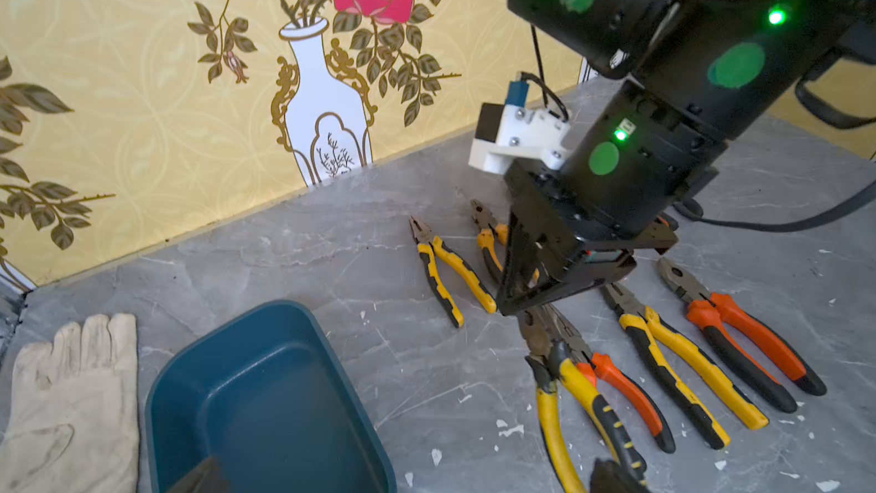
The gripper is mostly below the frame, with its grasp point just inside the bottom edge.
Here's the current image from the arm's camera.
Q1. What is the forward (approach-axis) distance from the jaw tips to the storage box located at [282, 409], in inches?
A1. Close to 8.4in.

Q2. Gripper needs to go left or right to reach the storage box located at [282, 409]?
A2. Confirmed: left.

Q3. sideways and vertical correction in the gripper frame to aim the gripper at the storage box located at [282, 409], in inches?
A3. Shift 4.8in to the left and 7.9in down.

